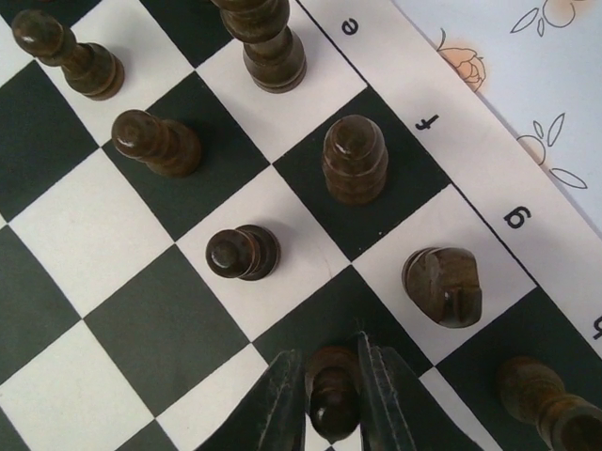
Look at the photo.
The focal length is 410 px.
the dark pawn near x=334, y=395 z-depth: 3.5 inches
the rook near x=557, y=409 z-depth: 3.2 inches
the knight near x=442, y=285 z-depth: 3.0 inches
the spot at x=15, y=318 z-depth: 5.1 inches
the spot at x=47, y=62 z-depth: 4.4 inches
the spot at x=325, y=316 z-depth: 4.6 inches
